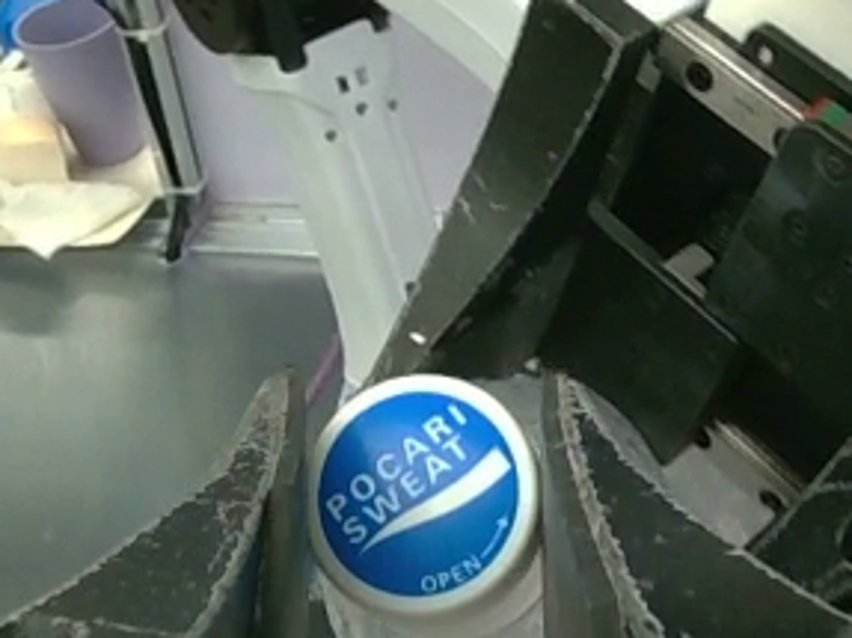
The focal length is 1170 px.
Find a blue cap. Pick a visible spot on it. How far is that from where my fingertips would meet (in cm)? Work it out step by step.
Where the fingertips would meet: at (436, 411), depth ~ 14.9 cm
Blue cap: at (428, 500), depth ~ 13.5 cm
Forward = object depth - fingertip depth = 13.5 - 14.9 = -1.4 cm
Right of the fingertips ~ -0.1 cm
Down from the fingertips ~ 0.8 cm
Distance = sqrt(forward**2 + right**2 + down**2) = sqrt((-1.4)**2 + (-0.1)**2 + 0.8**2) = 1.6 cm
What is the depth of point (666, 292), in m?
0.228
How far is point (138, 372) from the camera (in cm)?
82.2
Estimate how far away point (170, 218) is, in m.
0.925
